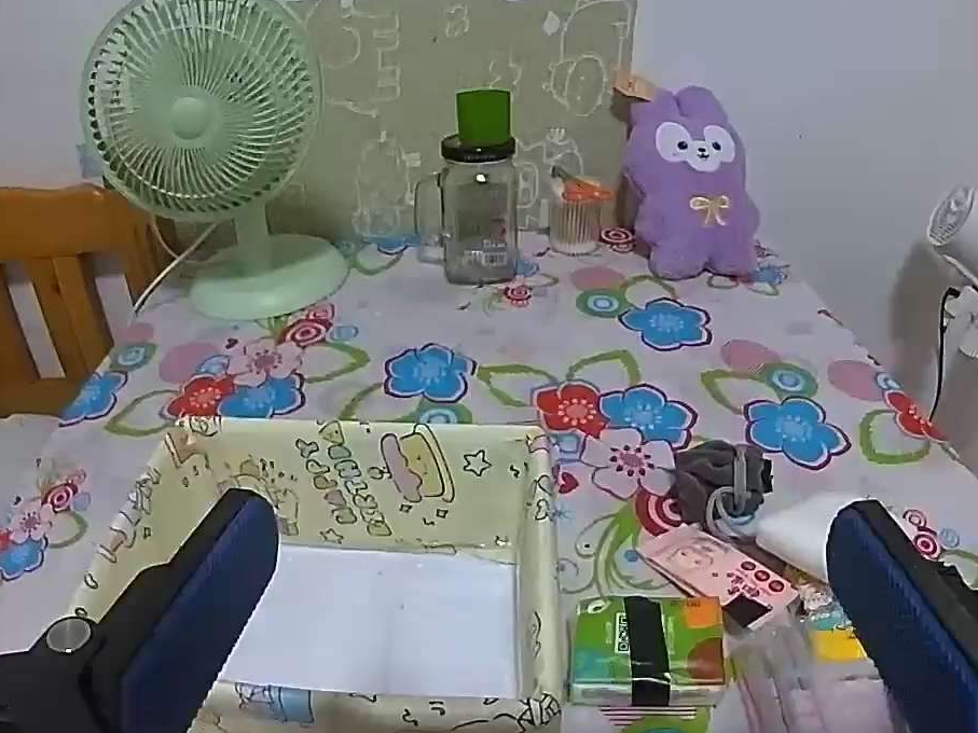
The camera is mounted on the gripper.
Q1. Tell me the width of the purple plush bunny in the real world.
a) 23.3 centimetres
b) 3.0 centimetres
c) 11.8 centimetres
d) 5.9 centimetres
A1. c) 11.8 centimetres

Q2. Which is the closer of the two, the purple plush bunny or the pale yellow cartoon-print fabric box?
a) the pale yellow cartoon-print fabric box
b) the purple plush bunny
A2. a) the pale yellow cartoon-print fabric box

